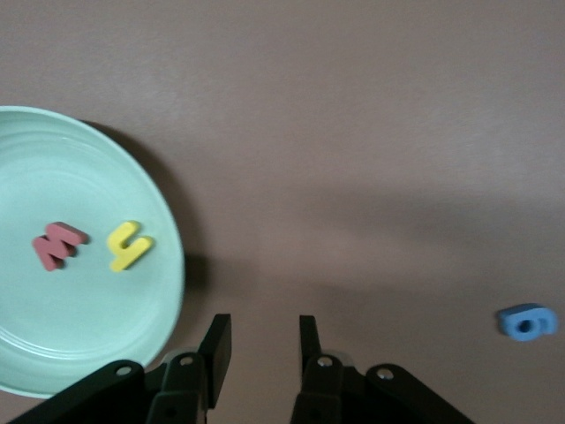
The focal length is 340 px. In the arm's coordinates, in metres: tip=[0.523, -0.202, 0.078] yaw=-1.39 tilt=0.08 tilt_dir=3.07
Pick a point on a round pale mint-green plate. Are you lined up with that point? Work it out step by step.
Round pale mint-green plate: at (79, 317)
Where the gripper would land: (273, 282)
Offset right in the picture ~ -0.145 m
Offset up in the picture ~ -0.025 m
Picture right, in the arm's axes = (cos(yaw), sin(yaw)) = (cos(-1.39), sin(-1.39)) = (0.180, -0.984)
Picture up, in the arm's axes = (-sin(yaw), cos(yaw)) = (0.984, 0.180)
Move = offset right * picture right + offset up * picture up = -0.145 * (0.180, -0.984) + (-0.025) * (0.984, 0.180) = (-0.051, 0.138) m
Goal = tip + move = (0.523, -0.202) + (-0.051, 0.138) = (0.472, -0.064) m
Distance to move = sqrt((-0.051)**2 + 0.138**2) = 0.147 m
Lined up (within 0.02 m)? 0.147 >= 0.02, so no
